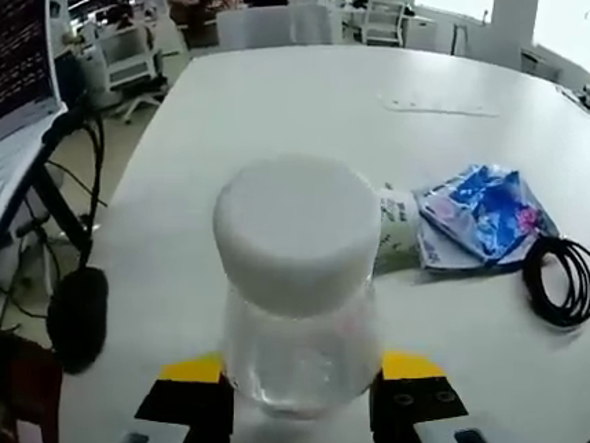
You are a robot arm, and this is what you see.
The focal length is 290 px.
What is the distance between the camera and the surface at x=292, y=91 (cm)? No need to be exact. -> 54 centimeters or so.
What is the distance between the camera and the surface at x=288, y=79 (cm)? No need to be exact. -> 60 centimeters or so.
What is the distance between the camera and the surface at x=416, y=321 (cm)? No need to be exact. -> 21 centimeters or so.
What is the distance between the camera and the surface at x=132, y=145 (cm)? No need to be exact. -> 194 centimeters or so.
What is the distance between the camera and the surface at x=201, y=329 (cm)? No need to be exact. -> 21 centimeters or so.
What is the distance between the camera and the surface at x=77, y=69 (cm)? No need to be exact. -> 205 centimeters or so.
